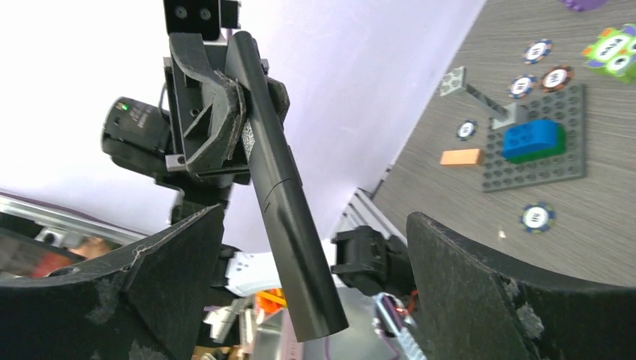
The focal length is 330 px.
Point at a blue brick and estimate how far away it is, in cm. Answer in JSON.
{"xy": [531, 138], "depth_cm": 38.5}
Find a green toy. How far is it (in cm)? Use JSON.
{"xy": [610, 54], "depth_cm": 37.1}
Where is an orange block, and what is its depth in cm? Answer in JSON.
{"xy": [464, 157], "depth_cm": 51.7}
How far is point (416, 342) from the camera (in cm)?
47.7
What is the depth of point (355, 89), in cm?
71.1
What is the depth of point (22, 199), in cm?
63.1
